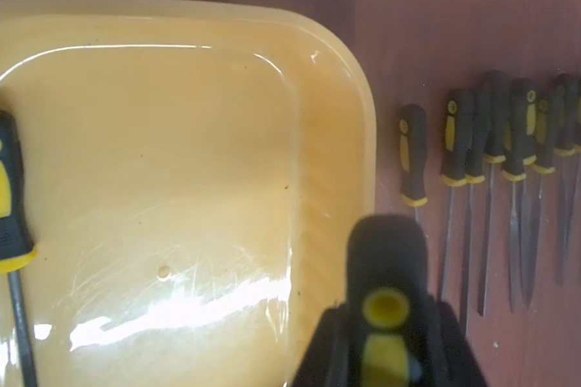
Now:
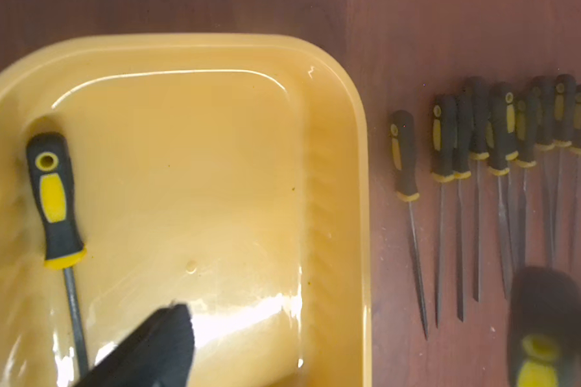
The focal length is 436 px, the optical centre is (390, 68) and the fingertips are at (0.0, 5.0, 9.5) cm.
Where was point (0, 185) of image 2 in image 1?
out of view
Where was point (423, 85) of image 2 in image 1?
[438, 77]
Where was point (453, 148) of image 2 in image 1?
[467, 149]
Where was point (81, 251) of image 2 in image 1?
[30, 252]
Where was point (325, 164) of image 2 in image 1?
[323, 162]
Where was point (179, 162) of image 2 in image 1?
[154, 151]
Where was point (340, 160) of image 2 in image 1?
[341, 157]
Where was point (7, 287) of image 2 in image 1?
out of view
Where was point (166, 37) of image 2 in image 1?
[143, 3]
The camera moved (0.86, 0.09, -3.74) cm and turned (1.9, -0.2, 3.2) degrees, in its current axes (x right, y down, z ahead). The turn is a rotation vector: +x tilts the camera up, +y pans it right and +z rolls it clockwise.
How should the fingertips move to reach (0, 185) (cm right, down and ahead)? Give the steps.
Same point in image 1: out of view, so can't triangulate
Depth by eye ≈ 18.5 cm
Right of the camera ≈ -16.6 cm
Down from the camera ≈ 4.6 cm
From the fingertips = (right, down, depth) - fingertips = (-16.6, 4.6, 18.5) - (0.0, 5.0, 9.5) = (-16.6, -0.4, 9.0) cm
Between the fingers? no
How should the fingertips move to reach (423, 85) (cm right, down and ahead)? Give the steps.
Same point in image 1: (438, 77)
Lens distortion: small
Corrected for the turn = (438, 77) rotated by (-1.9, 0.2, -3.2) degrees = (440, 89)
Shift in x = 440 - 423 = 17 px
Pixels from centre = 440 - 390 = 50 px
Depth = (focal length × move right - pixels from centre × move ahead) / shift = (436 × 0.86 - 50 × (-3.74)) / 17 = (374.96 - (-187)) / 17 = 561.96 / 17 = 33.1 cm
Right of the camera = (x - centre x) × depth / focal length = (423 - 390) × 33.1 / 436 = 2.5 cm
Down from the camera = (y - centre y) × depth / focal length = (85 - 68) × 33.1 / 436 = 1.3 cm
From the fingertips = (right, down, depth) - fingertips = (2.5, 1.3, 33.1) - (0.0, 5.0, 9.5) = (2.5, -3.7, 23.6) cm
Between the fingers? no
